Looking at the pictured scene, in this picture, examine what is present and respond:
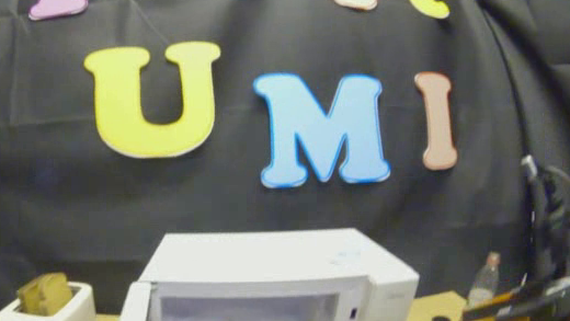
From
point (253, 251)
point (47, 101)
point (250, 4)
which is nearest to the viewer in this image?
point (253, 251)

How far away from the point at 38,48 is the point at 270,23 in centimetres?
65.1

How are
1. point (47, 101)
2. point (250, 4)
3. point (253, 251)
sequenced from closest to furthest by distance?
point (253, 251) → point (47, 101) → point (250, 4)

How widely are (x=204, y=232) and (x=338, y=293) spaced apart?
43.3cm

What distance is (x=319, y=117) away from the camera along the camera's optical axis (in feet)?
3.084

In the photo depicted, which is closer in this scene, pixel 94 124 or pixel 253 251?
pixel 253 251

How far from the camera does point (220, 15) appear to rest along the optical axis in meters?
0.906

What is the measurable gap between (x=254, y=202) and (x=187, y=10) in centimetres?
61.7

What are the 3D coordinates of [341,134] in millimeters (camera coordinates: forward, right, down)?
(956, 159, -80)

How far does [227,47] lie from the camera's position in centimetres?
90.0

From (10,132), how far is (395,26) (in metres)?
1.213

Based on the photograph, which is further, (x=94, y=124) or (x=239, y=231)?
(x=239, y=231)

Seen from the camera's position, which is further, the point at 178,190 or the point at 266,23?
the point at 266,23

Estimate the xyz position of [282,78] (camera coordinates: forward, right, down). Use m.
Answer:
(0.916, 0.005, -0.242)

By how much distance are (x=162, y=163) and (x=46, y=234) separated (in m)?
0.367

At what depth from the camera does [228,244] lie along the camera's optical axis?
26.03 inches

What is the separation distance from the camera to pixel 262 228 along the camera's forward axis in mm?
890

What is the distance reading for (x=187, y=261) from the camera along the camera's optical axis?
0.549 m

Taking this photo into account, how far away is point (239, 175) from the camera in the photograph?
34.43 inches

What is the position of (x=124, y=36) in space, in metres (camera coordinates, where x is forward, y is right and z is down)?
(0.818, -0.393, -0.390)

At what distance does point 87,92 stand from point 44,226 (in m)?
0.413

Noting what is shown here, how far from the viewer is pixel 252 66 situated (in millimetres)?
911

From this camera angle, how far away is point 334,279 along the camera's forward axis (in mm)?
505
